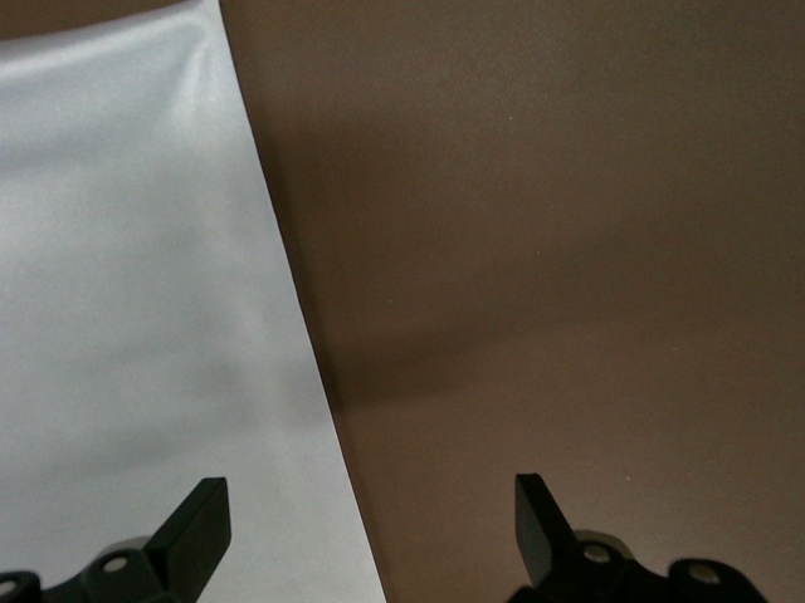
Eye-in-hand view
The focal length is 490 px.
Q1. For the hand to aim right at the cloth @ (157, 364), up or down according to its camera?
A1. up

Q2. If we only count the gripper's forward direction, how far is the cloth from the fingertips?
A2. approx. 0.069m

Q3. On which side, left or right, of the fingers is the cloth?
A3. left

